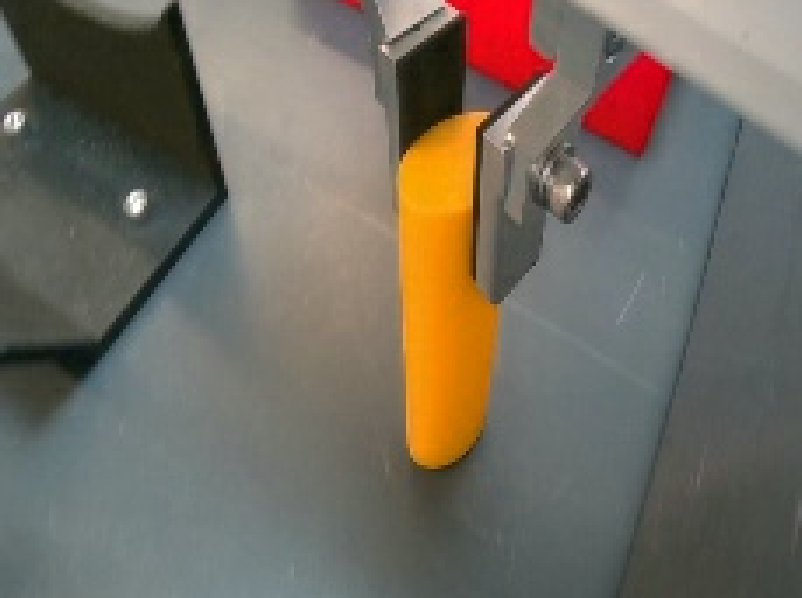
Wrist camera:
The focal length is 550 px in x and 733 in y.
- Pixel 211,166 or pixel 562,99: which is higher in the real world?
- pixel 562,99
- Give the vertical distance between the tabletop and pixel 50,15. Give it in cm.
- 4.7 centimeters
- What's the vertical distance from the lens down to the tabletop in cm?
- 19.4 centimeters
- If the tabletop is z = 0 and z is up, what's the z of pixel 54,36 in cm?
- 3.8 centimeters
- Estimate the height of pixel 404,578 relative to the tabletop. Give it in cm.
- 0.0 centimeters
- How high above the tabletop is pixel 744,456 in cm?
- 3.3 centimeters
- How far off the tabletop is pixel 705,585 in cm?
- 2.9 centimeters
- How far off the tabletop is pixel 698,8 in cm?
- 15.9 centimeters
